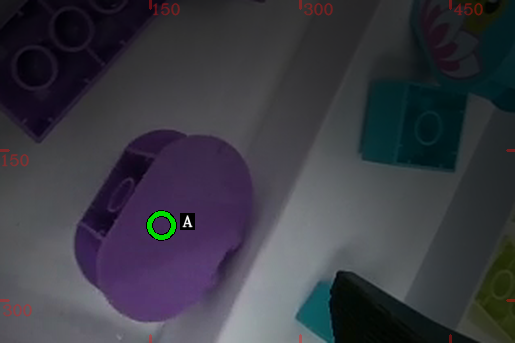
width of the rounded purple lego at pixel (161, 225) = 46 millimetres
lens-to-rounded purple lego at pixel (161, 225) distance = 192 millimetres
